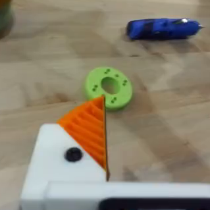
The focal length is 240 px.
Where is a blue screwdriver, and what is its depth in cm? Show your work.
Position in the image: (162, 28)
Opposite edges: (164, 18), (164, 39)
Span in the image = 39 - 18 = 21 px
Actual span ~ 4.8 cm
Distance = focal length * actual span / span in the image = 240 * 4.8 / 21 = 54.9 cm
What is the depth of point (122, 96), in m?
0.430
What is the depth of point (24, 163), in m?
0.337
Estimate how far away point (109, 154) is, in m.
0.387
